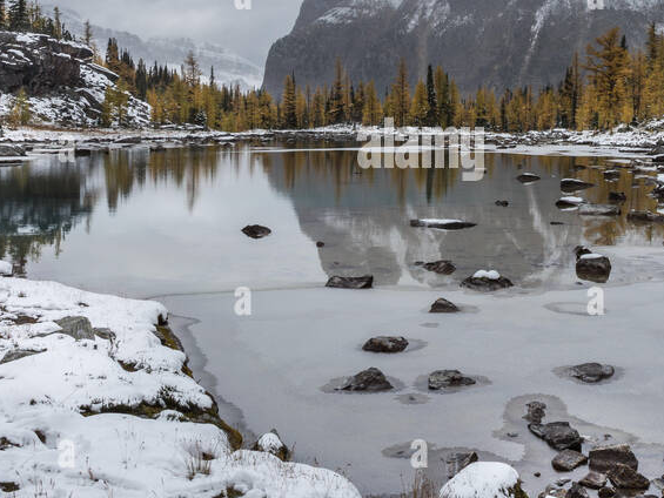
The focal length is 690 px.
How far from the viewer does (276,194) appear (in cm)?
4842

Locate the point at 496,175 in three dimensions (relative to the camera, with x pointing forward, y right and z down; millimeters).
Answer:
(58321, 14653, -6473)

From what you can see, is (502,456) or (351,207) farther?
(351,207)

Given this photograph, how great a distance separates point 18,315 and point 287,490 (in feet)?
30.3

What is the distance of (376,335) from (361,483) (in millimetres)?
6515

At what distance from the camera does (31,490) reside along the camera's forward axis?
8.19m

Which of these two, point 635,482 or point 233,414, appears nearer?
point 635,482

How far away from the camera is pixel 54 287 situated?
18533mm

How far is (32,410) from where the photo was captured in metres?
10.3

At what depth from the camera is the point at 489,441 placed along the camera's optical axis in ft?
34.3

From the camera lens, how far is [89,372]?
38.0 ft

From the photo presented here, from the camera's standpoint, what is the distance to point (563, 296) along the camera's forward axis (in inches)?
734

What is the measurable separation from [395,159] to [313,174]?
19.3 m

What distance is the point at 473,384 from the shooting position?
12.6 metres

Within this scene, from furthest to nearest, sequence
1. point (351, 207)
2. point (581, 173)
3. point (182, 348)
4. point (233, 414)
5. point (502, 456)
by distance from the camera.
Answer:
point (581, 173)
point (351, 207)
point (182, 348)
point (233, 414)
point (502, 456)

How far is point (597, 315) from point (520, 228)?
47.9 feet

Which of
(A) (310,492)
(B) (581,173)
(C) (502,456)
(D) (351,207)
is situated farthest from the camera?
(B) (581,173)

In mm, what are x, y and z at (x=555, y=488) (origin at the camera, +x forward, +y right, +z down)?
(8761, 2929, 3077)

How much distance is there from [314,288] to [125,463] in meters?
12.3

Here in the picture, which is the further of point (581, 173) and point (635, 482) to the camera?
point (581, 173)

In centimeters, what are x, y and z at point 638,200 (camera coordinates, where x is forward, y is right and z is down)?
(3814, 1814, -286)

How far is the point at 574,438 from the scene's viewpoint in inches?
397

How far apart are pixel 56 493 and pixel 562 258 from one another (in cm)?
1946
